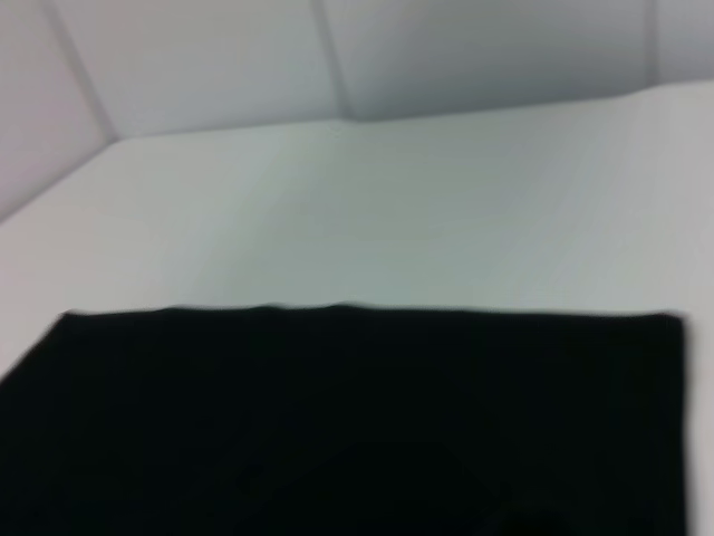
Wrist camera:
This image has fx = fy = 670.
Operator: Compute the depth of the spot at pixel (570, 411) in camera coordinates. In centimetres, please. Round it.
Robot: 39 cm
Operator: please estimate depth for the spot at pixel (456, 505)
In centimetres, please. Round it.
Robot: 36 cm
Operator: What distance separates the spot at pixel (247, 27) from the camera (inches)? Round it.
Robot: 34 in
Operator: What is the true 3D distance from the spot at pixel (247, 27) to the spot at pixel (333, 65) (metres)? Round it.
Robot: 0.12 m
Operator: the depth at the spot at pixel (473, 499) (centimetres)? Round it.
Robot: 36 cm
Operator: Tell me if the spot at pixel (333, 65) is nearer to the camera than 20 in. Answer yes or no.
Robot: no
